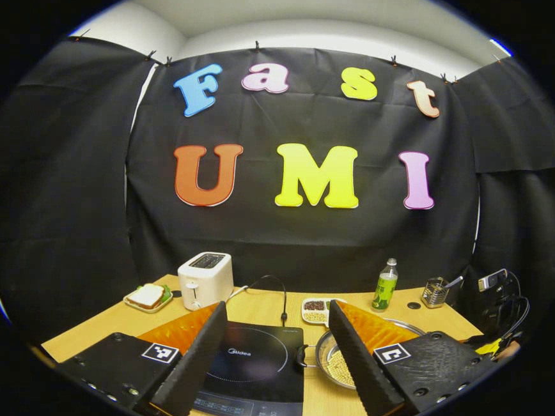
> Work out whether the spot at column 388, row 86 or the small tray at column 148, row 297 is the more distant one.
spot at column 388, row 86
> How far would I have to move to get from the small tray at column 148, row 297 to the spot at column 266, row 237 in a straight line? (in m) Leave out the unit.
0.507
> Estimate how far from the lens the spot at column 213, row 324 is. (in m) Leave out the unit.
0.105
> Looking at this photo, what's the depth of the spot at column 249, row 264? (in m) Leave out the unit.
0.795
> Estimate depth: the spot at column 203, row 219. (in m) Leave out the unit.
0.796
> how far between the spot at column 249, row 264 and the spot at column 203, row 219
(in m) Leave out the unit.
0.280
